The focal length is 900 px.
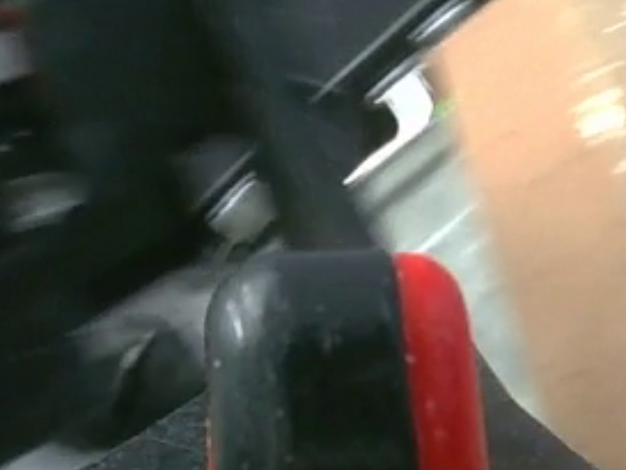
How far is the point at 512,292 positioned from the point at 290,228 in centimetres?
13.9

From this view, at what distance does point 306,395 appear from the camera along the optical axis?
68 mm

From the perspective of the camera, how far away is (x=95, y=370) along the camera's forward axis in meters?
0.231

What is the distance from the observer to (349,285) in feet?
0.236

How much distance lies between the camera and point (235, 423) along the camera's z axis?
0.070 metres

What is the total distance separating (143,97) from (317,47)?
386 mm

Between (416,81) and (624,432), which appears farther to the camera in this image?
(416,81)

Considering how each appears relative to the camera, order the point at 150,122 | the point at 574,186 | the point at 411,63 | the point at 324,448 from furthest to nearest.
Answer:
1. the point at 411,63
2. the point at 574,186
3. the point at 150,122
4. the point at 324,448

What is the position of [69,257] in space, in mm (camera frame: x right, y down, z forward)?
(-58, 5, 224)

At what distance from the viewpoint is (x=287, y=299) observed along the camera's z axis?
71 millimetres

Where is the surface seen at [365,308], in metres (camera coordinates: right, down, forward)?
(0.004, 0.006, 0.071)

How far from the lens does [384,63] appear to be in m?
0.546

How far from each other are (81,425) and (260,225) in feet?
0.220

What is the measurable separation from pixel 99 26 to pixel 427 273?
5.95 inches

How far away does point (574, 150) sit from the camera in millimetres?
337

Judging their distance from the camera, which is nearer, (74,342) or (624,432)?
(74,342)

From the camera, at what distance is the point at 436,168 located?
0.550 meters

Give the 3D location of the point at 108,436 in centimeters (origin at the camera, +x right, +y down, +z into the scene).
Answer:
(-5.2, 5.2, 23.7)

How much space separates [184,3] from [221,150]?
39mm

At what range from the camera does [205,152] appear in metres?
0.233

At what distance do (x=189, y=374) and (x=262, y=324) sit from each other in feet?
0.585

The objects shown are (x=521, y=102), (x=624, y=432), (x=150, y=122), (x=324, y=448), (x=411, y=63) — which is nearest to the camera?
(x=324, y=448)

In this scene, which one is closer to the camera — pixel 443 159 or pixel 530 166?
pixel 530 166
